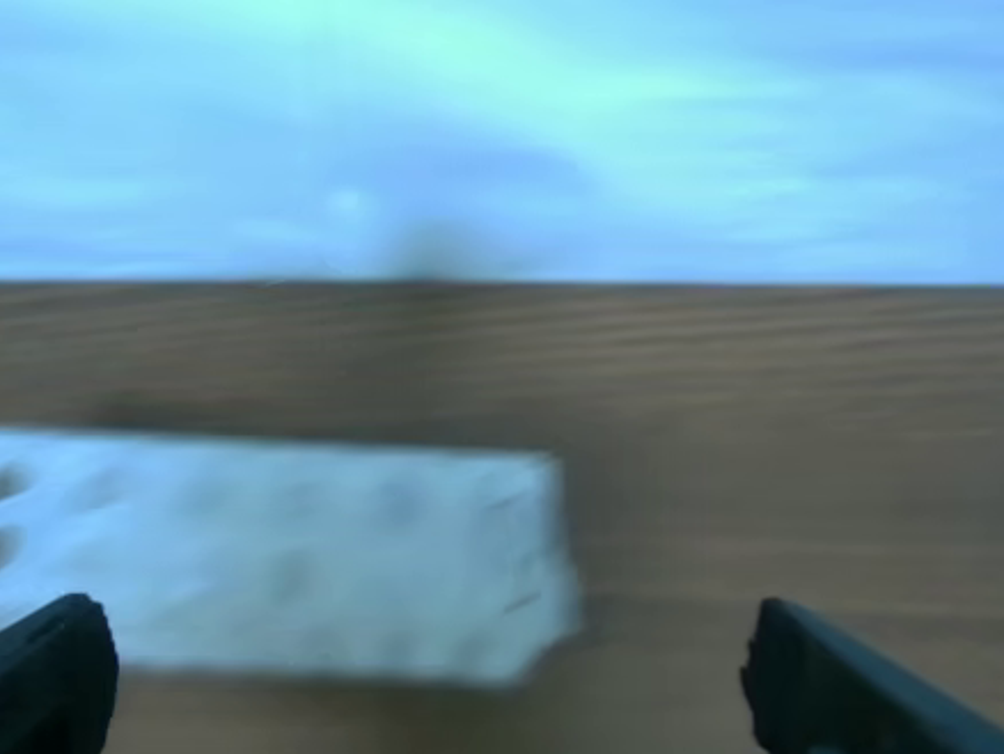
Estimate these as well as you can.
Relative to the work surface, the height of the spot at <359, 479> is 9.0 centimetres.
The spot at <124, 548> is 8.8 centimetres above the work surface.
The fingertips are 20.0 centimetres off the work surface.
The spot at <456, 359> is 0.0 centimetres above the work surface.
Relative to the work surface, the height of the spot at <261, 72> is 11.8 centimetres.
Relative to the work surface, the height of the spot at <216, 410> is 0.0 centimetres.
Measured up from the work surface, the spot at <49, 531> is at 8.9 centimetres.
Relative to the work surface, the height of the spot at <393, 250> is 2.2 centimetres.
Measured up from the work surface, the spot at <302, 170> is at 7.2 centimetres.
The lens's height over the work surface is 29.9 centimetres.
